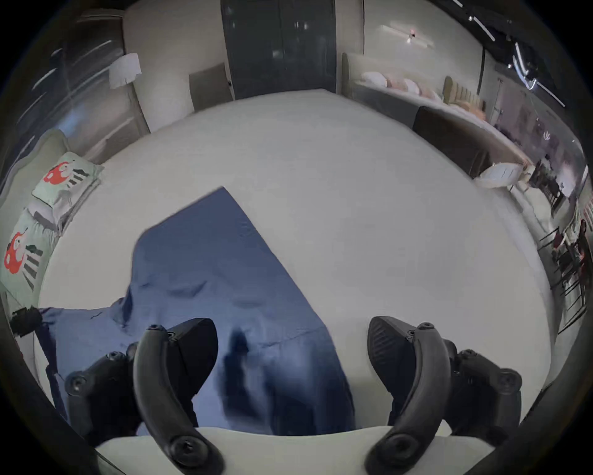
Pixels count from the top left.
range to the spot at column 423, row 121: 97.1 cm
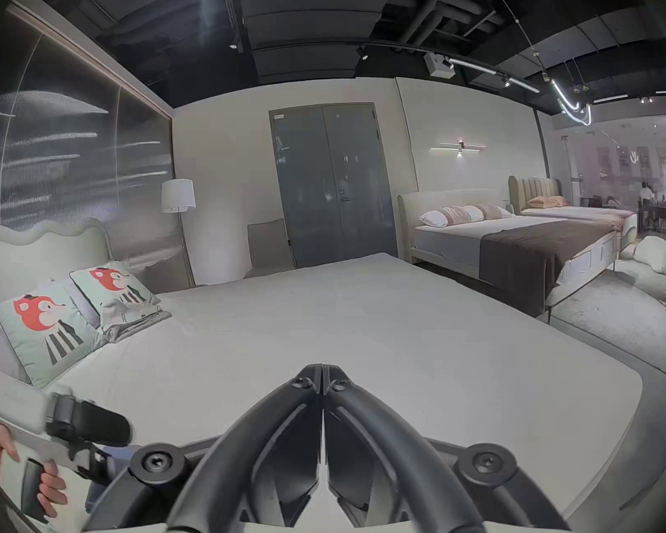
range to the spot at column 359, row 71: 263.7 cm
